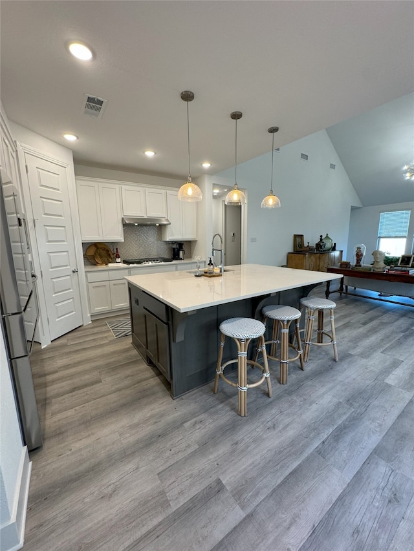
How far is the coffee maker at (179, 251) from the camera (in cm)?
467.6
